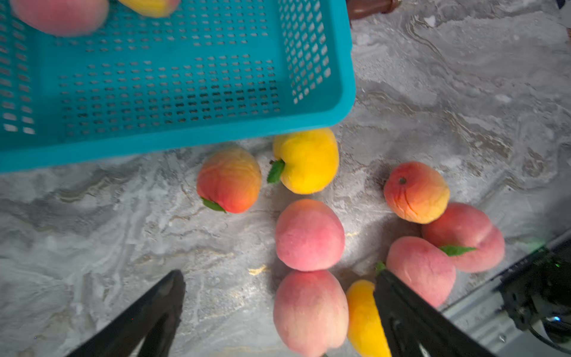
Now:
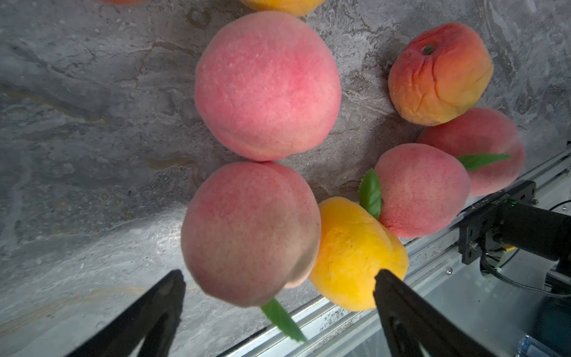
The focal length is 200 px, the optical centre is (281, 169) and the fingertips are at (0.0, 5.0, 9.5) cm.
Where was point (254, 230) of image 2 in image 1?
[309, 314]
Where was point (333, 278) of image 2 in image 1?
[363, 342]
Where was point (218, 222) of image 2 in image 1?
[292, 311]
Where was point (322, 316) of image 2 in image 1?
out of view
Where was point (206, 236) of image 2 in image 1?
[288, 319]
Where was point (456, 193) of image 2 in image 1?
[441, 278]
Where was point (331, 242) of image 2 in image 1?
[357, 316]
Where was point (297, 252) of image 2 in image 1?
[333, 326]
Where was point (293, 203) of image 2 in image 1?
[328, 297]
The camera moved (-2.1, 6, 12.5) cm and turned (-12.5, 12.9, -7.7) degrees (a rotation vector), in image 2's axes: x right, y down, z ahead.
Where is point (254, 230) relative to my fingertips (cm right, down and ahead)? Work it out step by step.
In image 1: (309, 314)
Lens distortion: small, but non-square pixels can throw off triangulation
Estimated depth ≈ 9.1 cm
Right of the camera ≈ -1.2 cm
Down from the camera ≈ 2.6 cm
Offset = (right, down, depth) - fingertips = (-1.2, 2.6, 9.1) - (0.0, 5.0, 9.5) = (-1.2, -2.4, -0.4) cm
Between the fingers? no
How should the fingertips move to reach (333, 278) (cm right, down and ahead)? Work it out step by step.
In image 1: (363, 342)
Lens distortion: small, but non-square pixels can throw off triangulation
Estimated depth ≈ 13.3 cm
Right of the camera ≈ 3.5 cm
Down from the camera ≈ 6.8 cm
Offset = (right, down, depth) - fingertips = (3.5, 6.8, 13.3) - (0.0, 5.0, 9.5) = (3.5, 1.8, 3.8) cm
Between the fingers? no
